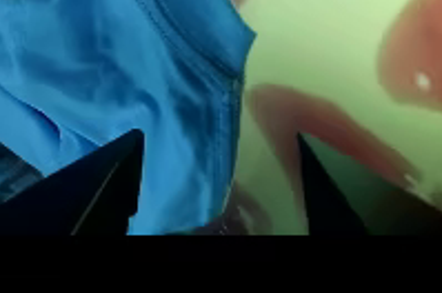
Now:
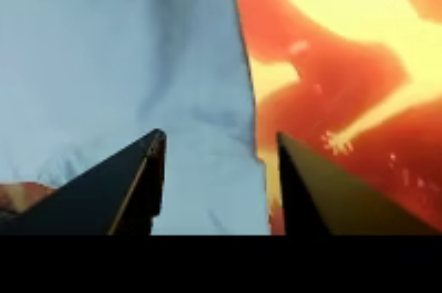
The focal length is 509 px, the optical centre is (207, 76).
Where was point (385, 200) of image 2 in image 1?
on the gripper
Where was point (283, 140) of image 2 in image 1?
on the gripper
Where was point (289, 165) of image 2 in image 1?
on the gripper
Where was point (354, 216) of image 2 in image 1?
on the gripper
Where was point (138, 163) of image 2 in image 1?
on the gripper
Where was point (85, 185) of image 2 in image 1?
on the gripper
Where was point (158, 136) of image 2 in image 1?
on the gripper
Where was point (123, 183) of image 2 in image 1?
on the gripper
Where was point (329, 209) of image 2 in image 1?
on the gripper
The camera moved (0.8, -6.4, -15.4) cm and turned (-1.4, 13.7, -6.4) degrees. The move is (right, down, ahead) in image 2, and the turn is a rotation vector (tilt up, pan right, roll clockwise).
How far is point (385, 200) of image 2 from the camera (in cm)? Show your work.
Same point in image 1: it moves with the camera, so can't triangulate
Depth ≈ 11.6 cm
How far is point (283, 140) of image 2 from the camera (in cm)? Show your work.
Same point in image 1: it moves with the camera, so can't triangulate
Depth ≈ 15.7 cm
